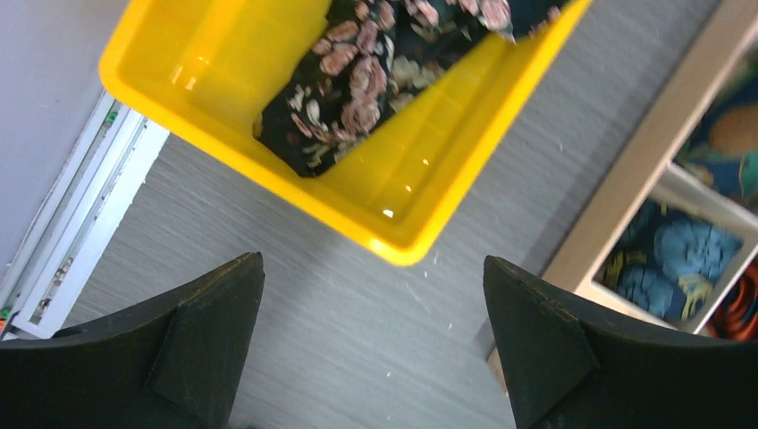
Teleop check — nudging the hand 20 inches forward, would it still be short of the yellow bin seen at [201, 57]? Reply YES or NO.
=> NO
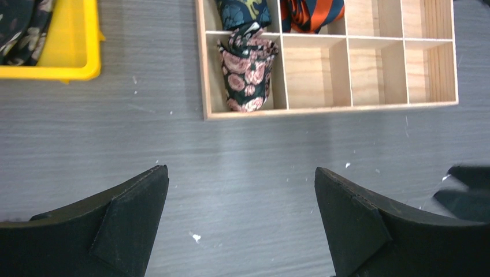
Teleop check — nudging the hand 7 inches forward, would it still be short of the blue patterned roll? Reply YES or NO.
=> YES
